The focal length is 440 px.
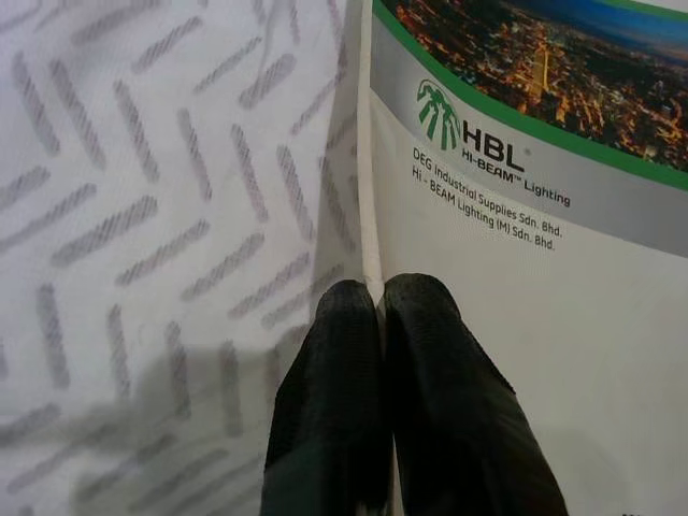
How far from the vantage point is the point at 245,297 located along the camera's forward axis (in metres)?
0.135

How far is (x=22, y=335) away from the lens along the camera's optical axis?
0.120 meters

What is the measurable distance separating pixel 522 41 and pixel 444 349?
0.137 metres

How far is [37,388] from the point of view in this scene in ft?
0.392

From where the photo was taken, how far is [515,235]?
0.477 ft

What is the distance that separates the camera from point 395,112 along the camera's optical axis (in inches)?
5.92

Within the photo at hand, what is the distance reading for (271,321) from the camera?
13.6 centimetres

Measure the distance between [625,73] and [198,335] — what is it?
7.14 inches

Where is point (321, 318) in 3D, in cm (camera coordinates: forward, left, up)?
(8.1, 0.5, -1.1)

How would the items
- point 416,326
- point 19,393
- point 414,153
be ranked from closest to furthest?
point 416,326 → point 19,393 → point 414,153

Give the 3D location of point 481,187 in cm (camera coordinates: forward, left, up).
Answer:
(14.5, -4.4, 2.3)

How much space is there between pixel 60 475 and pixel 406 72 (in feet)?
0.529

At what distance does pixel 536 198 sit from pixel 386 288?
8.7 cm

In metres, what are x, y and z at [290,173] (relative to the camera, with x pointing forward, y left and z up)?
(0.143, 0.018, 0.027)

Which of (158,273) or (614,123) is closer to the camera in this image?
(158,273)

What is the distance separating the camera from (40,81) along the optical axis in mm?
128

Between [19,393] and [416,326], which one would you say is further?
[19,393]

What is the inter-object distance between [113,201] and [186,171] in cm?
2.3

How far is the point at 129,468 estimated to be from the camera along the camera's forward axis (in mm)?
124

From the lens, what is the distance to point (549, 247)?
0.486 feet

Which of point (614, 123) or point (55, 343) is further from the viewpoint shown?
point (614, 123)

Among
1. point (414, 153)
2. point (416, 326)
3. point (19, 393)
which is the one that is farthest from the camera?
point (414, 153)

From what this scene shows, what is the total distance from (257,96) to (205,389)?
0.094 metres
